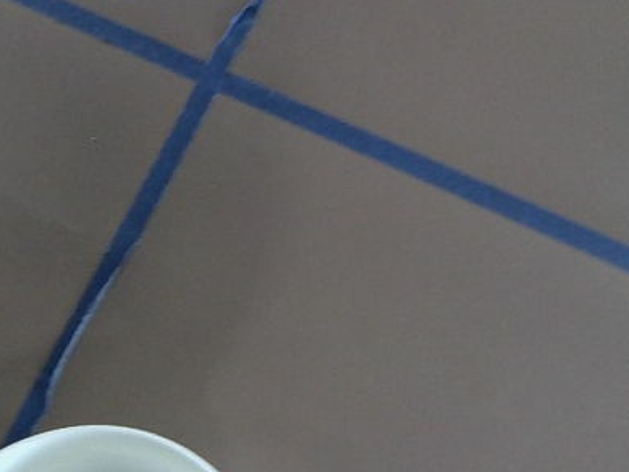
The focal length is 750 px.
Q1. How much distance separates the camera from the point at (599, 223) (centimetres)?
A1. 31.5

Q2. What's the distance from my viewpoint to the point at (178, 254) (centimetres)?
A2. 29.9

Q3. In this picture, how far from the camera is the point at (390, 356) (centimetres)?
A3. 29.7

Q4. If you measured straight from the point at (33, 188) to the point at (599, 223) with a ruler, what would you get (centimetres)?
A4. 23.1

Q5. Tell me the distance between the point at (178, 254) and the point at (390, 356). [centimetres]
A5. 9.3

